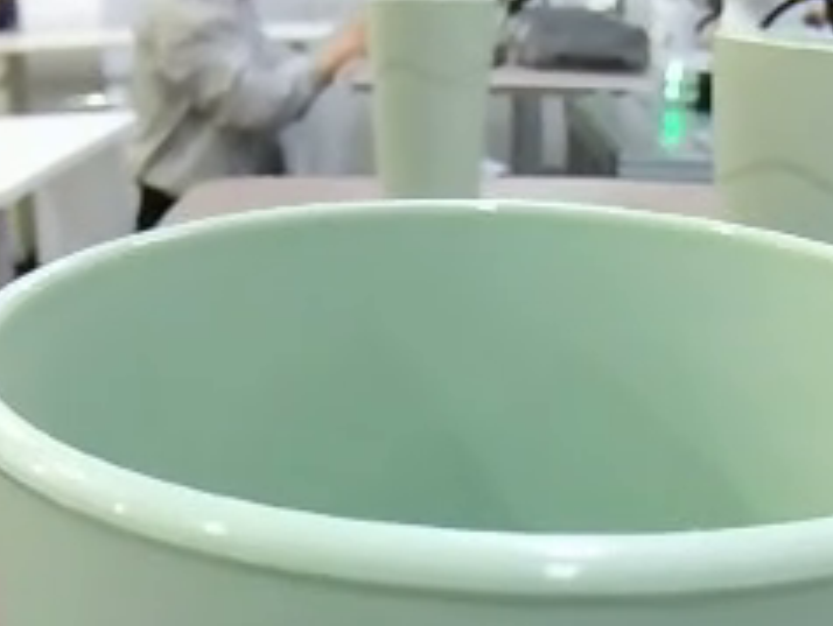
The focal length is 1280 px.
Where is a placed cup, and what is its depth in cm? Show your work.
Position in the image: (428, 33)
Edge pixels: (376, 94), (488, 94)
Apparent size = 488 - 376 = 112 px
Actual size ≈ 7.3 cm
Depth = focal length · actual size / apparent size = 1280 · 7.3 / 112 = 83.4 cm
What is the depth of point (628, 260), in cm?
11.8
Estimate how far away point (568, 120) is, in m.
2.589
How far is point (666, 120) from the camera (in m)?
2.634
